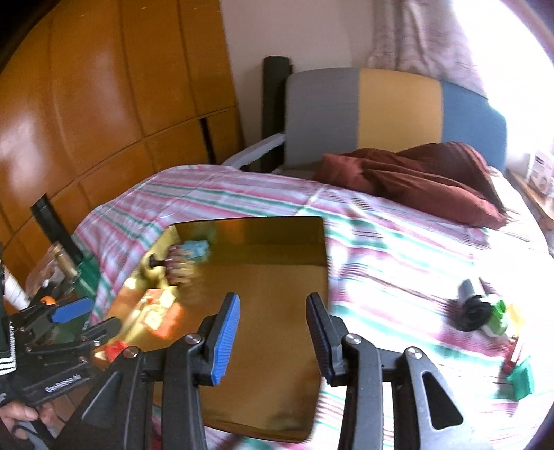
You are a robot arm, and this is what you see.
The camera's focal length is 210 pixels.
How far are the spot at x=113, y=201 and the spot at x=403, y=92 from each other? Give it in millimetres. Tell me briefly.
Approximately 1274 millimetres.

Depth of the spot at x=113, y=201 from the viewer? Give it in millimetres. Tell me briefly.
Roughly 675 millimetres from the viewpoint.

Distance of the spot at x=401, y=329 from the lens? Give it in millimetres. Answer in a sentence.
I'd estimate 203 millimetres.

If you measured from the camera, would the spot at x=270, y=89 or the spot at x=339, y=160 be closer? Answer in a sentence.
Pretty sure it's the spot at x=339, y=160.

Is the spot at x=403, y=92 further back in the scene than the spot at x=120, y=324?
Yes.

does the spot at x=103, y=218 sit further than 1000 millimetres away from the lens
No.

